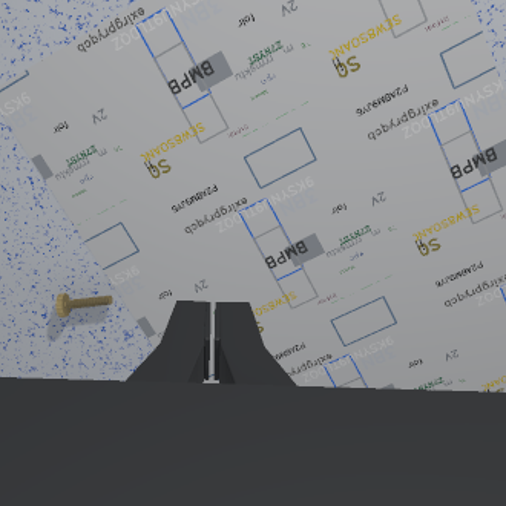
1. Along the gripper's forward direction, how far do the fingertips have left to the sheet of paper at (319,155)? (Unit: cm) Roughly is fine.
11 centimetres
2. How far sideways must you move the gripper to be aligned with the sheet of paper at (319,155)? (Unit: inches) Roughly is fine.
Right by 2 inches
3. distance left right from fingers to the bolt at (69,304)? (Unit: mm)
Left by 74 millimetres
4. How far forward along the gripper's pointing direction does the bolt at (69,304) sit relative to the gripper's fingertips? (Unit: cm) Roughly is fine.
10 centimetres
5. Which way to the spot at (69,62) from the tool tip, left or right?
Left
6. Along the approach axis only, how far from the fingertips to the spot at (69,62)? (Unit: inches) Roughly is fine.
5 inches
